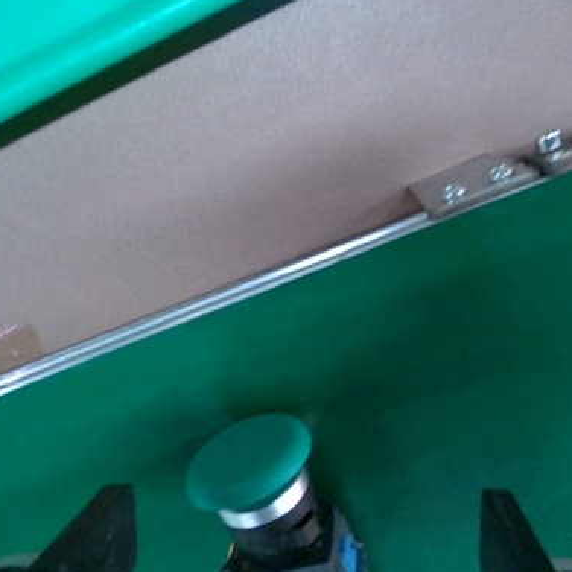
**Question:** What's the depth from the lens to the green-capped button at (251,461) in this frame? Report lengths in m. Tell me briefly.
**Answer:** The depth of the green-capped button at (251,461) is 0.181 metres.

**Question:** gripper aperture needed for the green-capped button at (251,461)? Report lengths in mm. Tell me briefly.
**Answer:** The green-capped button at (251,461) is approximately 41 millimetres in width.

